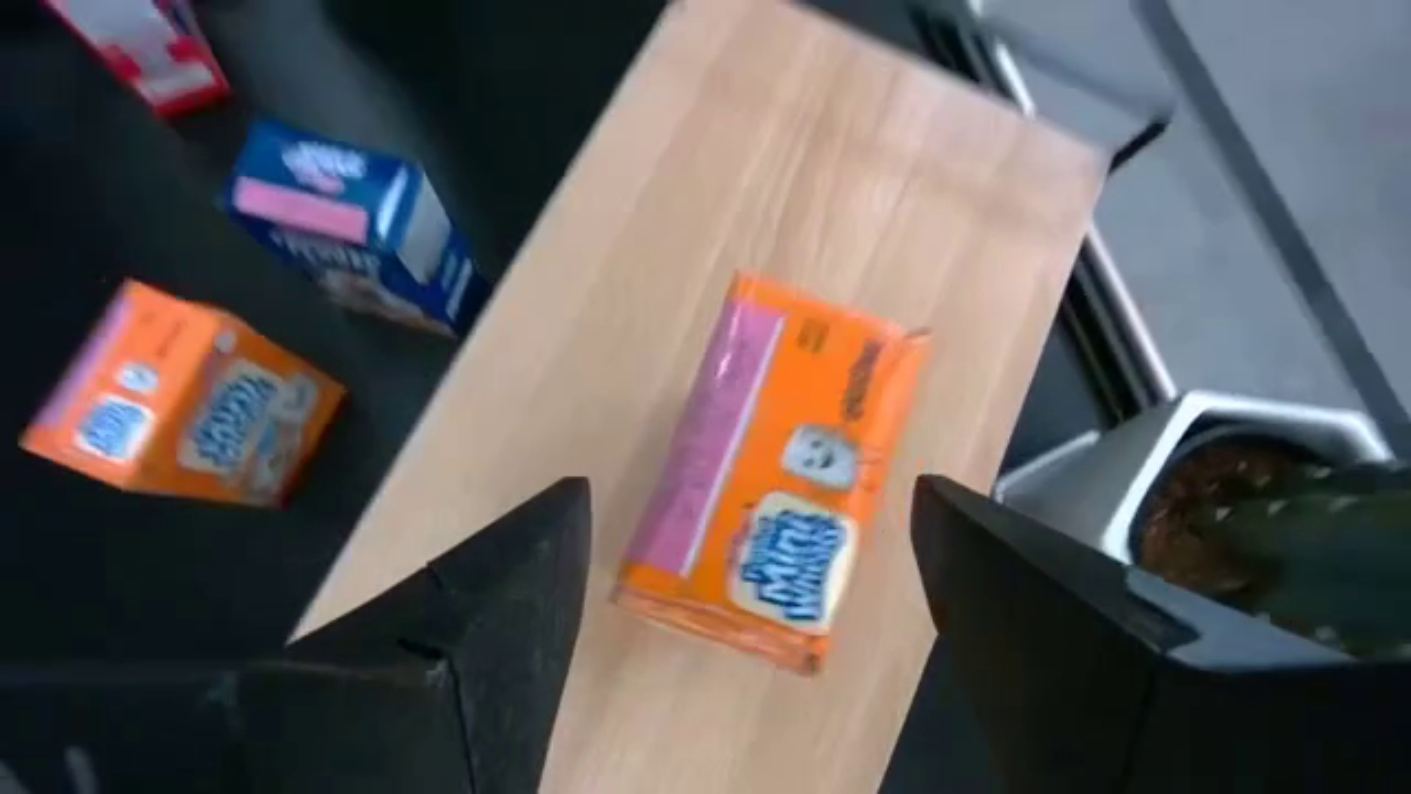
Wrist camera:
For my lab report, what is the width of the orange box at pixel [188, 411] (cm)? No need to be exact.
7 cm
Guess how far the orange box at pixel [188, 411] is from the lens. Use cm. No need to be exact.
28 cm
